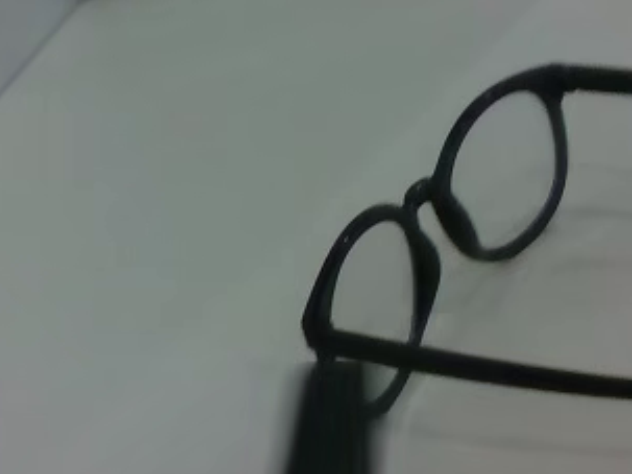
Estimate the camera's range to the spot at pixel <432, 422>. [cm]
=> 36.2 cm
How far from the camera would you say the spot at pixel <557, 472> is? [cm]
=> 33.2 cm
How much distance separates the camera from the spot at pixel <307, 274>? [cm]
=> 45.1 cm
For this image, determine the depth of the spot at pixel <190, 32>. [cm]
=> 71.6 cm
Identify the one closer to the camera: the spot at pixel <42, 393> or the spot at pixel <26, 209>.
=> The spot at pixel <42, 393>
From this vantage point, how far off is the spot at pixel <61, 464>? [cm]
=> 39.5 cm
